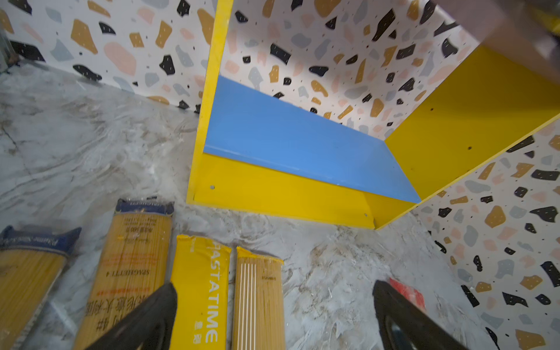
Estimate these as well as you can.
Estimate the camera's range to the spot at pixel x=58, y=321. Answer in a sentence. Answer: In camera coordinates, the spot at pixel x=58, y=321 has a depth of 0.22 m.
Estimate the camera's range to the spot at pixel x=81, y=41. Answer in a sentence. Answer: In camera coordinates, the spot at pixel x=81, y=41 has a depth of 0.40 m.
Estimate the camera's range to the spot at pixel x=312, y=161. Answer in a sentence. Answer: In camera coordinates, the spot at pixel x=312, y=161 has a depth of 0.36 m.
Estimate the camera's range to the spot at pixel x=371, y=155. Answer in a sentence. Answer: In camera coordinates, the spot at pixel x=371, y=155 has a depth of 0.48 m.
